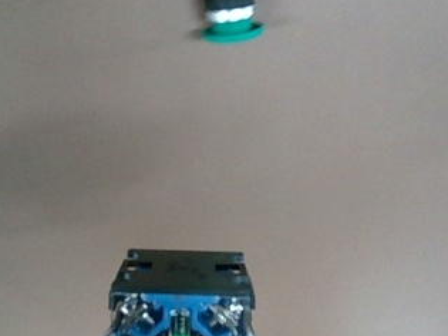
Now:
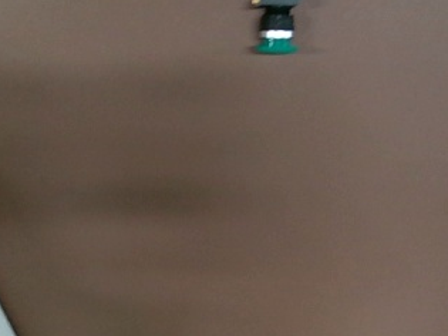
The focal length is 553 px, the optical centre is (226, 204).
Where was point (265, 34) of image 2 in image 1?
[214, 16]
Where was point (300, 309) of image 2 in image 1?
[305, 325]
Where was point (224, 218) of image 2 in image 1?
[196, 248]
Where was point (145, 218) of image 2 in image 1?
[96, 267]
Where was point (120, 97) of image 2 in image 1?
[24, 128]
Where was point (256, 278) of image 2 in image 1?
hidden
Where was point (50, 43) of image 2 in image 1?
out of view
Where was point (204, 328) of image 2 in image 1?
out of view
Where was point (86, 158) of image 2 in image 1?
out of view
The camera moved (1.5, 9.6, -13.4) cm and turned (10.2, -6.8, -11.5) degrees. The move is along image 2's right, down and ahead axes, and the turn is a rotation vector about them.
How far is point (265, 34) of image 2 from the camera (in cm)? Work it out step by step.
In image 1: (214, 16)
Lens distortion: small
Corrected for the turn = (214, 16) rotated by (-10.2, 6.8, 11.5) degrees = (306, 127)
Shift in y = 127 - 34 = 93 px
Pixels from centre = 127 - 204 = -77 px
Depth = (focal length * move down - pixels from centre * move ahead) / shift = (553 * 9.6 - (-77) * (-13.4)) / 93 = (5308.8 - 1031.8) / 93 = 4277 / 93 = 46.0 cm
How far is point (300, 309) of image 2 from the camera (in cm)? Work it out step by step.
In image 1: (305, 325)
Lens distortion: small
Corrected for the turn = (305, 325) rotated by (-10.2, 6.8, 11.5) degrees = (342, 459)
Shift in y = 459 - 309 = 150 px
Pixels from centre = 459 - 204 = 255 px
Depth = (focal length * move down - pixels from centre * move ahead) / shift = (553 * 9.6 - 255 * (-13.4)) / 150 = (5308.8 - (-3417)) / 150 = 8725.8 / 150 = 58.2 cm
